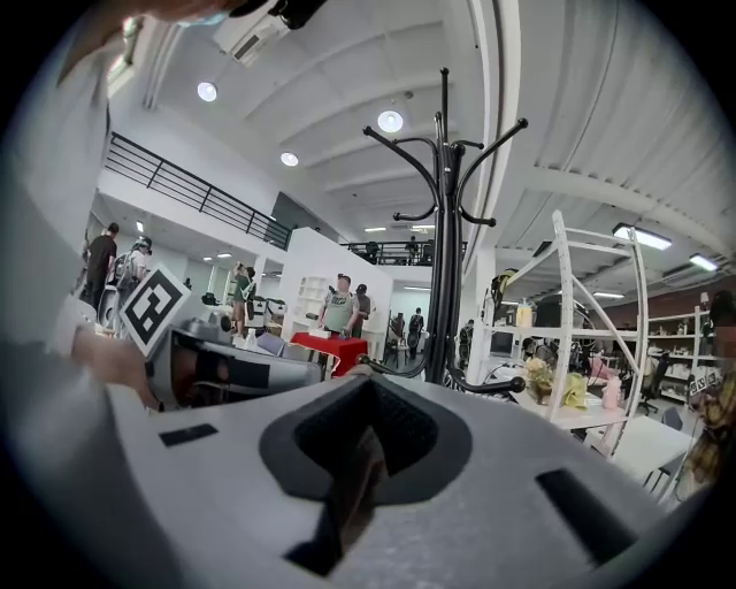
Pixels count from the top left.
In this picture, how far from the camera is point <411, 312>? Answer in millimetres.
Its depth is about 5121 millimetres.
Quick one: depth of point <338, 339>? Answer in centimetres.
Somewhere near 214.3 centimetres.
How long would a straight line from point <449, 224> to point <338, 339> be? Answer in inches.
Estimated: 81.1 inches.
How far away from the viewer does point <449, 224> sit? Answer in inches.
About 12.0 inches from the camera.
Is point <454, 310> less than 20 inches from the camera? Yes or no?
Yes
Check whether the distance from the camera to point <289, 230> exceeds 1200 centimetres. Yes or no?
No
